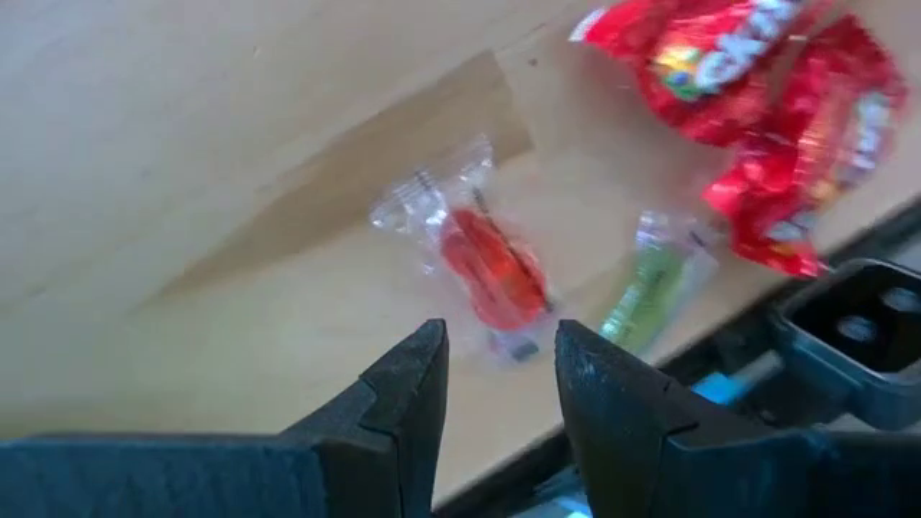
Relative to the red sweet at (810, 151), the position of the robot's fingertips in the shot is lower.
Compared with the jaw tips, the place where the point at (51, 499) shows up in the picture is lower.
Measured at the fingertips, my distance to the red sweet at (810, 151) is 11.0 cm.
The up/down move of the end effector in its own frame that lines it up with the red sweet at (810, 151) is 4.0 cm up.
